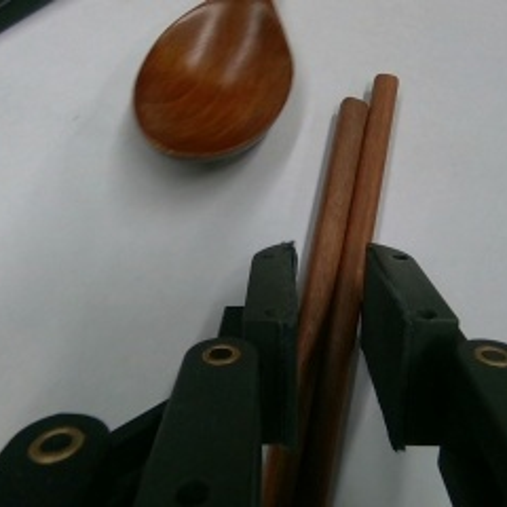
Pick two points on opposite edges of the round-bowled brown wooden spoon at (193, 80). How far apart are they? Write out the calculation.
Actual size: about 4.2 cm
Opposite edges: (136, 80), (290, 80)
Size in pixels = 290 - 136 = 154 px
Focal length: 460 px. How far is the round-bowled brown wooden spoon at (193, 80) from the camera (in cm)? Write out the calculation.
Depth = focal length * actual size / size in pixels = 460 * 4.2 / 154 = 12.5 cm
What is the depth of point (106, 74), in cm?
14.1
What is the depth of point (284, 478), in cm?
8.5
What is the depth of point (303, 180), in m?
0.13
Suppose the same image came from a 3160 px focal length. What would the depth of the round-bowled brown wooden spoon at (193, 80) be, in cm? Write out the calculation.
Depth = focal length * actual size / size in pixels = 3160 * 4.2 / 154 = 86.2 cm
